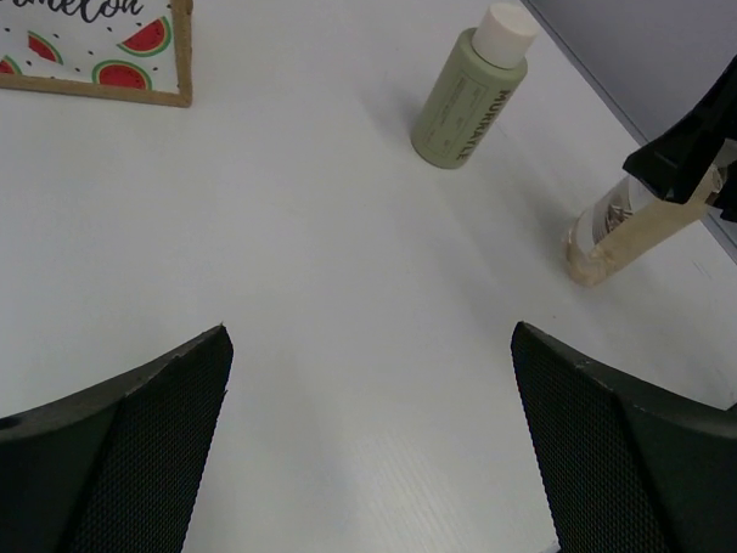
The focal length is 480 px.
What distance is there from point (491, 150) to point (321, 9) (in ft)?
0.871

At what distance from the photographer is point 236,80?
1.547ft

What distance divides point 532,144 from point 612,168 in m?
0.116

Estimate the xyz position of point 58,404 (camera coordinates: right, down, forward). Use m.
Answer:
(-0.056, 0.023, 0.086)

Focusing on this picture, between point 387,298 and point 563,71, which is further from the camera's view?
point 563,71

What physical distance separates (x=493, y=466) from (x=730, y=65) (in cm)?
32.0

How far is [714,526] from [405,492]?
297mm

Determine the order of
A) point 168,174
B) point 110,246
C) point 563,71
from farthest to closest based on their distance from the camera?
point 563,71
point 168,174
point 110,246

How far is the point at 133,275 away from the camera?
35.0 cm

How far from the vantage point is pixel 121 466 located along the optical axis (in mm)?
87

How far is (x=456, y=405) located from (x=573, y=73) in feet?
1.773

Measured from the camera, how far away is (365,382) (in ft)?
1.196

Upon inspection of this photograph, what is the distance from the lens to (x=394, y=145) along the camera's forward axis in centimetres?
49.4

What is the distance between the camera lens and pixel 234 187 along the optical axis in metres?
0.412

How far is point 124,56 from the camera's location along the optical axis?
1.285 ft

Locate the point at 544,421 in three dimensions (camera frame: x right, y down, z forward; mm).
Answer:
(46, 38, 123)

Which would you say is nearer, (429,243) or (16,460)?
(16,460)

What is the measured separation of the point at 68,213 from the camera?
1.174 feet

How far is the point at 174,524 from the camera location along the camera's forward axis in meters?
0.109

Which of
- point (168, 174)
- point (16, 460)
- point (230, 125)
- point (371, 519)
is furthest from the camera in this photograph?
point (230, 125)

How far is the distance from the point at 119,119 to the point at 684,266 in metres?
0.608

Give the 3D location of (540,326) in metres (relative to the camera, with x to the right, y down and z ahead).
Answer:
(0.161, 0.047, 0.440)

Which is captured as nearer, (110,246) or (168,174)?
(110,246)
